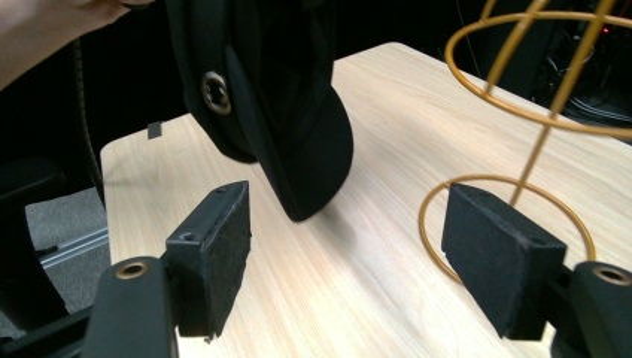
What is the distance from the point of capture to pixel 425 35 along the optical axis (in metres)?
1.389

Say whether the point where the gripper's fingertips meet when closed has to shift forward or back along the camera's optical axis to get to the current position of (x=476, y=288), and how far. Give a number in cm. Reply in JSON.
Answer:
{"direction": "back", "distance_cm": 2.8}

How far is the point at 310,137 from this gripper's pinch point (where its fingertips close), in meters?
0.179

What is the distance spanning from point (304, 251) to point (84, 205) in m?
1.380

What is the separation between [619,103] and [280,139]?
185.0cm

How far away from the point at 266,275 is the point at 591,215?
0.341 m

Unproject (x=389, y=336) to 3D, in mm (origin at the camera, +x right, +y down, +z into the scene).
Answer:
(63, 133, 271)

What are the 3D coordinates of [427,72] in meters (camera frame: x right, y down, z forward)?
(0.202, -0.193, 0.586)

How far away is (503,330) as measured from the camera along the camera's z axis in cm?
7.3

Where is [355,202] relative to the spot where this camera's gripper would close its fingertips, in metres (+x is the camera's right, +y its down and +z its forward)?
(0.038, 0.021, 0.270)

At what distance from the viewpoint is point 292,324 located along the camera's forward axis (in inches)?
11.32

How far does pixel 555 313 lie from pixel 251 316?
27.4 cm

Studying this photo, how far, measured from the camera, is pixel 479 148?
0.424m

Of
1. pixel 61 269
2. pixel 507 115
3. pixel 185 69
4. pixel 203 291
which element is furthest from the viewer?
pixel 61 269

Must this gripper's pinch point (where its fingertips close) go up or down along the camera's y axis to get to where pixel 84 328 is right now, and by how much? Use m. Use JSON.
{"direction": "down", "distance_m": 0.021}

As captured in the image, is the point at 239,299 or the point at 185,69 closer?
the point at 185,69

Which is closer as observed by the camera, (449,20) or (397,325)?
(397,325)

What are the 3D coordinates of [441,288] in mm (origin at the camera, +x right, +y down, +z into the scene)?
(116, 101, 296)

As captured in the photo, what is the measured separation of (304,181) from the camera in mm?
274

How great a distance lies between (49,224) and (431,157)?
1500 millimetres

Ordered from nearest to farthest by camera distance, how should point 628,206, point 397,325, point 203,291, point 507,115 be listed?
point 203,291, point 397,325, point 628,206, point 507,115

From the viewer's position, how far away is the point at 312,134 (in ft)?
0.946

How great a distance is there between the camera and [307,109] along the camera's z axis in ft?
0.921

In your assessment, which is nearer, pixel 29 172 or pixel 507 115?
pixel 29 172

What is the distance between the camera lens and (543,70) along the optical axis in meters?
1.320

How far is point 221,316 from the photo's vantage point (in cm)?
7.7

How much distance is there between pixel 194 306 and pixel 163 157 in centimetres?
46.4
